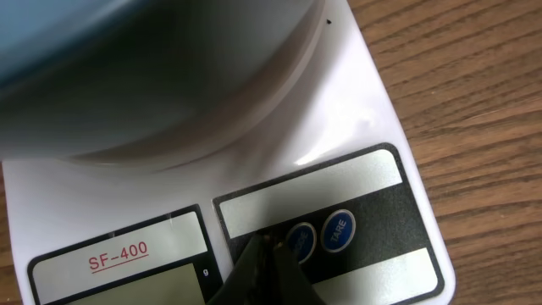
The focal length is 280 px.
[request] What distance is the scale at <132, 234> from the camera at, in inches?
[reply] 3.9 inches
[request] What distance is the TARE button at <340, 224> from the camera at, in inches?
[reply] 3.8 inches
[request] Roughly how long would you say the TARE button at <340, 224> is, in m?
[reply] 0.016 meters
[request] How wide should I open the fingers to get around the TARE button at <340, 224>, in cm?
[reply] 1.1 centimeters
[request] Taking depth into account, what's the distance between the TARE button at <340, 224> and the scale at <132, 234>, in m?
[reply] 0.075 meters
